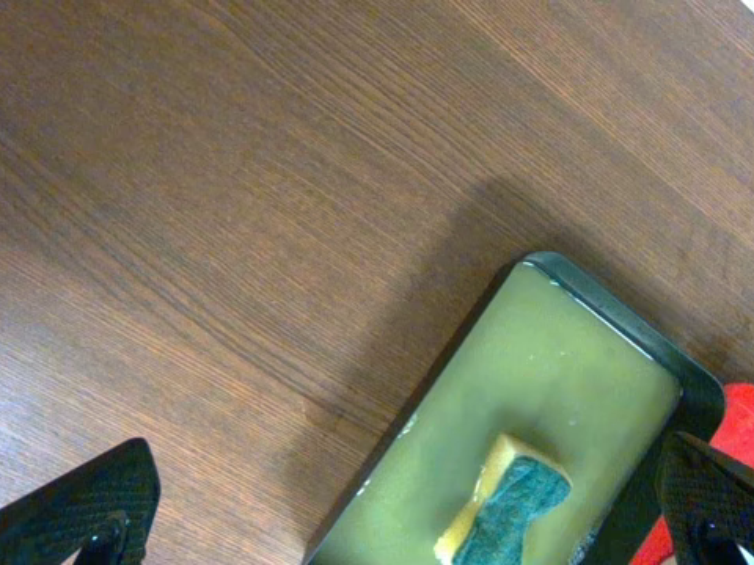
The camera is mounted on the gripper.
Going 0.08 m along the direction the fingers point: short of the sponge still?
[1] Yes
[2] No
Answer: 1
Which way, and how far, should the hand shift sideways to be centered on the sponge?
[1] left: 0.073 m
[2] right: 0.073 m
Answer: 2
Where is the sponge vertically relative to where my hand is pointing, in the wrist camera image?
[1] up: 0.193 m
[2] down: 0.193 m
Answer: 2
